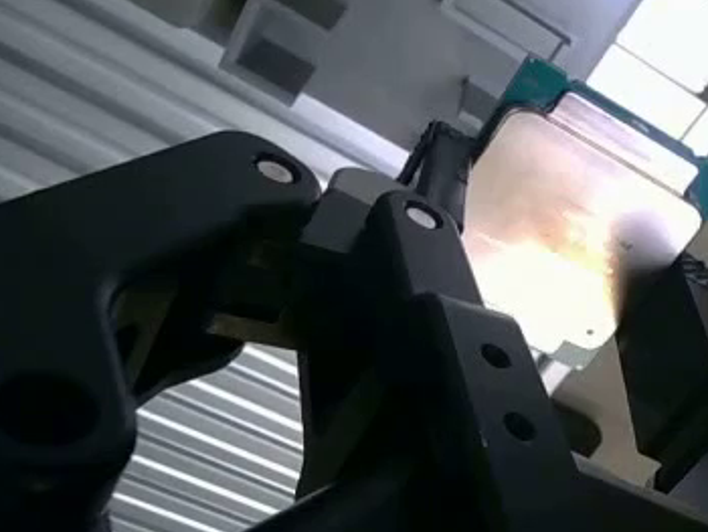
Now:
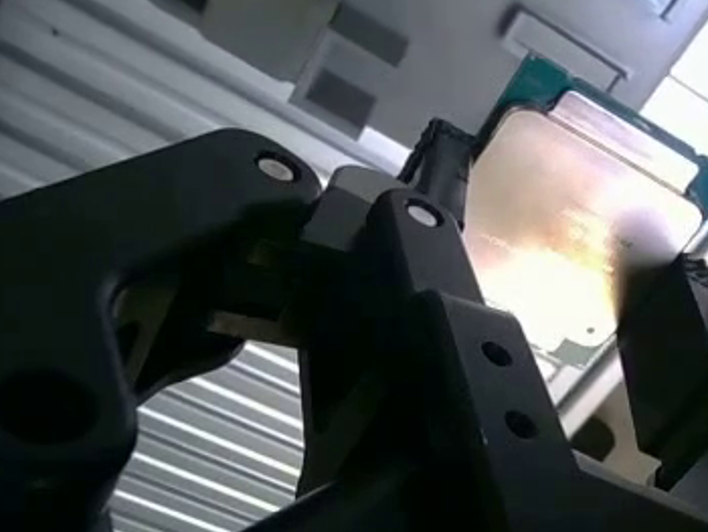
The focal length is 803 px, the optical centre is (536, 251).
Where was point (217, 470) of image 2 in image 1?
[170, 454]
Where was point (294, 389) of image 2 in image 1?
[244, 370]
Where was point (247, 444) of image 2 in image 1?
[199, 427]
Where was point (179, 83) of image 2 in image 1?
[114, 52]
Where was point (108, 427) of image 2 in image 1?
on the gripper
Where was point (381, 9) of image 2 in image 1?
out of view
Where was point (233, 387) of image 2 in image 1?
hidden
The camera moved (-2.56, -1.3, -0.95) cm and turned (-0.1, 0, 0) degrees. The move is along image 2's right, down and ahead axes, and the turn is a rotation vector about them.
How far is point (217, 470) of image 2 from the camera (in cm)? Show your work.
Same point in image 1: (170, 454)
Lens distortion: small
Without the rotation = (170, 454) rotated by (0.1, 0, 0) degrees = (170, 453)
Shift in x = 170 − 217 = -47 px
Pixels from centre = 170 − 536 = -366 px
Depth = (focal length × move right − pixels from centre × move ahead) ÷ shift = (803 × (-2.56) − (-366) × (-0.95)) ÷ (-47) = (-2055.68 − 347.7) ÷ (-47) = -2403.38 ÷ (-47) = 51.1 cm
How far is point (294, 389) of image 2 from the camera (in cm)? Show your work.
Same point in image 1: (244, 370)
Lens distortion: small
Without the rotation = (244, 370) rotated by (0.1, 0, 0) degrees = (244, 369)
Shift in x = 244 − 294 = -50 px
Pixels from centre = 244 − 536 = -292 px
Depth = (focal length × move right − pixels from centre × move ahead) ÷ shift = (803 × (-2.56) − (-292) × (-0.95)) ÷ (-50) = (-2055.68 − 277.4) ÷ (-50) = -2333.08 ÷ (-50) = 46.7 cm
